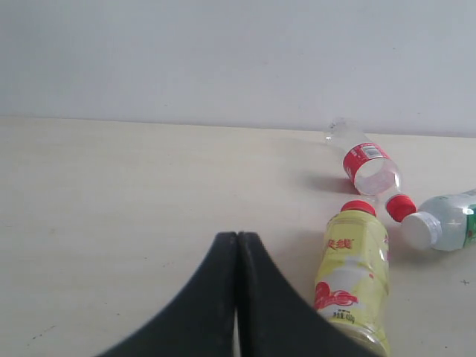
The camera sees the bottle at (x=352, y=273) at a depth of 12in.
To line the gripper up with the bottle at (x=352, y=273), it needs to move 4in right.
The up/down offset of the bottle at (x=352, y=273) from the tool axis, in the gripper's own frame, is 5in down.
